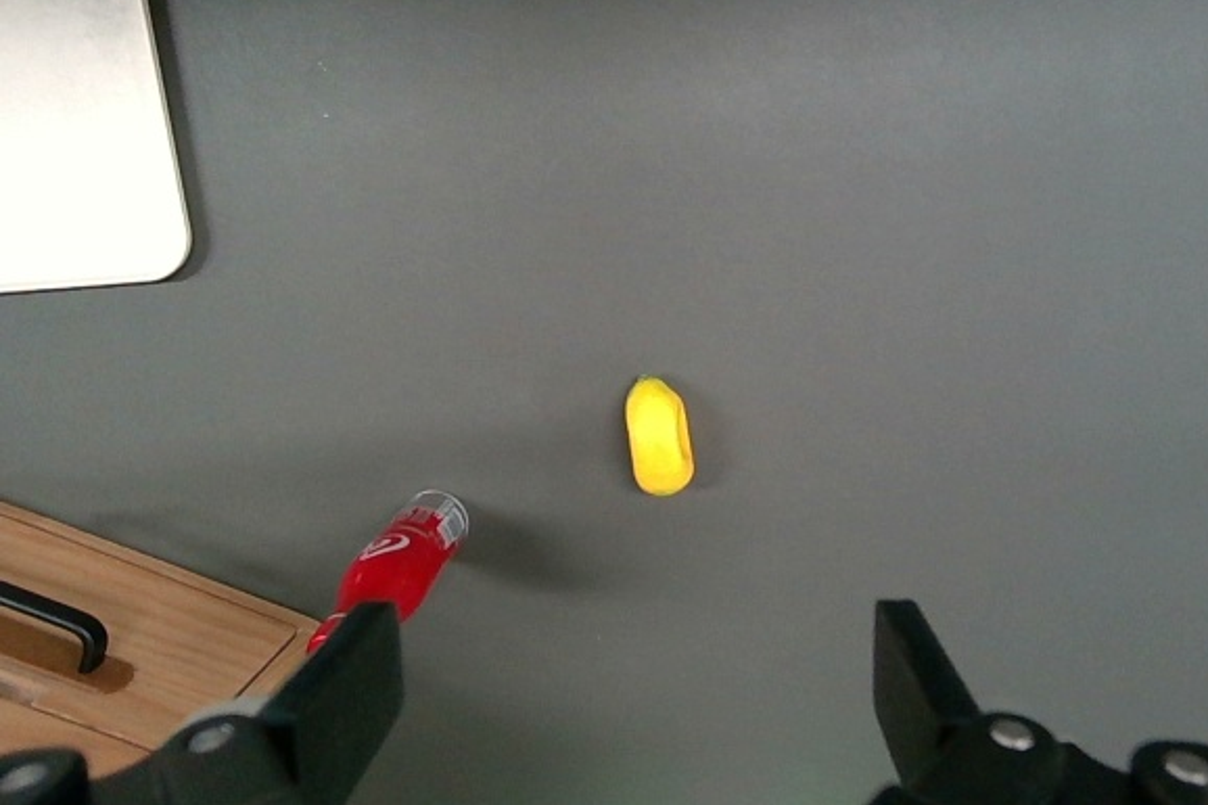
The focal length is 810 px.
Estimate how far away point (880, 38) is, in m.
0.556
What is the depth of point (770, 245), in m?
0.584
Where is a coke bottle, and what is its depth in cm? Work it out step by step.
Position in the image: (396, 565)
Endpoints: (360, 553), (416, 609)
Span in the image = sqrt((416 - 360)^2 + (609 - 553)^2) = 79 px
Real span ≈ 5.3 cm
Depth = focal length * real span / span in the image = 810 * 5.3 / 79 = 54.3 cm
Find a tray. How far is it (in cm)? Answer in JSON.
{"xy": [84, 88], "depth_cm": 56.6}
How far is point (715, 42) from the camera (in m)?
0.558
